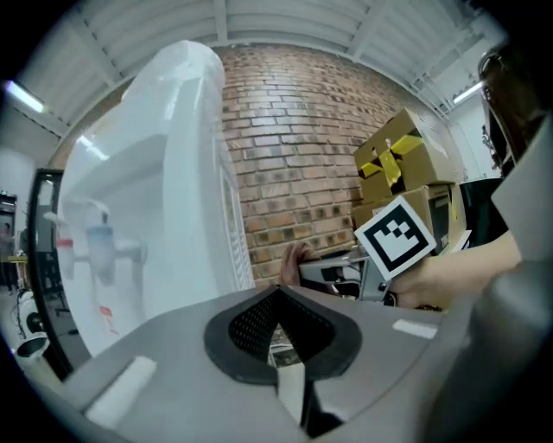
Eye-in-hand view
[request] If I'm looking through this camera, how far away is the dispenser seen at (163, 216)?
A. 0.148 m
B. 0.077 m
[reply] B.
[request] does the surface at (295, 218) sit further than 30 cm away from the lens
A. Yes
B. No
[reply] A.
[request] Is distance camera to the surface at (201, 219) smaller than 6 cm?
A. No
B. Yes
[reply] A.
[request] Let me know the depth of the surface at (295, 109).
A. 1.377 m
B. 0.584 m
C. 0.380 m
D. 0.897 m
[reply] B.
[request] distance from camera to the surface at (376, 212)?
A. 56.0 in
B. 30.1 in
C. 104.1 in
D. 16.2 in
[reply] D.
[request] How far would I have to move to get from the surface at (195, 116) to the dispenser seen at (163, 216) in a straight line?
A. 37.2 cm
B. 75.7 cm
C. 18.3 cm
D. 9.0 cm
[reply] D.
